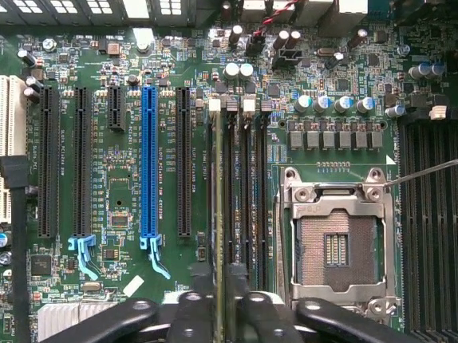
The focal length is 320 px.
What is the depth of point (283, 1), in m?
0.191
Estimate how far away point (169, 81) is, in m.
0.201
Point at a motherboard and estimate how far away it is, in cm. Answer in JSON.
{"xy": [128, 171], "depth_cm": 19.7}
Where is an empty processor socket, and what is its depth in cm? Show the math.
Location: (336, 246)
Opposite edges: (291, 247), (393, 240)
Apparent size = √((393 - 291)² + (247 - 240)²) = 102 px
Actual size ≈ 6.7 cm
Depth = focal length · actual size / apparent size = 320 · 6.7 / 102 = 21.0 cm
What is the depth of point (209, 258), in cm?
19.6
